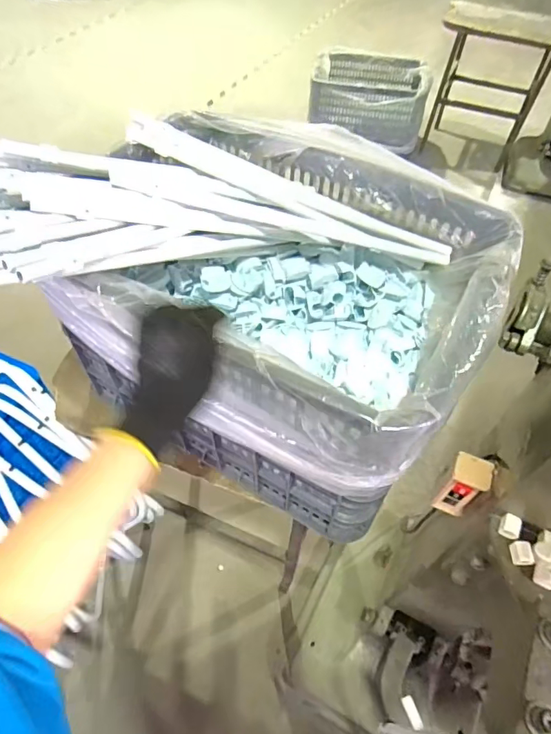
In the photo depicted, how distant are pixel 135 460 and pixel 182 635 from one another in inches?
44.64

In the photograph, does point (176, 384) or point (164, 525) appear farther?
point (164, 525)

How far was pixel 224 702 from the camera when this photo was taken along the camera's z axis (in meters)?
1.202

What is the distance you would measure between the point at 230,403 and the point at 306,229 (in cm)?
34.2

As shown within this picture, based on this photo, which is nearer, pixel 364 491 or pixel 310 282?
pixel 364 491

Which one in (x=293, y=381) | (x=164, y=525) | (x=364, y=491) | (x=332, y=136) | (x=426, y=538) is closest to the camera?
(x=293, y=381)

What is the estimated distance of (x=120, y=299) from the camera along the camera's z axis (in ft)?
1.836

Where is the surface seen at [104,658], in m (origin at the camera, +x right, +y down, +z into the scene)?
(-0.452, 0.771, 1.238)

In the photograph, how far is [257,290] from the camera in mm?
769

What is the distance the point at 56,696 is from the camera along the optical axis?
0.272m

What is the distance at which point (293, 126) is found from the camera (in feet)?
2.485

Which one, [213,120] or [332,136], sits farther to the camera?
[213,120]

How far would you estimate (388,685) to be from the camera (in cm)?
108.7

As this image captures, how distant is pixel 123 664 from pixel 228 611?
297 millimetres

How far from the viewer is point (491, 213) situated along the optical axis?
68.1 centimetres

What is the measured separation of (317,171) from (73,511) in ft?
2.187

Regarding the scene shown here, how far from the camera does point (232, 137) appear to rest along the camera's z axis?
83.2 cm

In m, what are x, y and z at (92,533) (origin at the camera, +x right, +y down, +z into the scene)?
(-0.139, 0.126, 0.355)

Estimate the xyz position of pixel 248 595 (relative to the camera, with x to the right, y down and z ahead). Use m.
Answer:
(-0.080, 0.665, 1.367)

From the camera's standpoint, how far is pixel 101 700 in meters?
1.161

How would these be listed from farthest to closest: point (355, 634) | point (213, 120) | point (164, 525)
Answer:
point (164, 525) → point (355, 634) → point (213, 120)

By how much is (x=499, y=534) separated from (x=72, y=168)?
0.756 meters

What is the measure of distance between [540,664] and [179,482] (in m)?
1.264
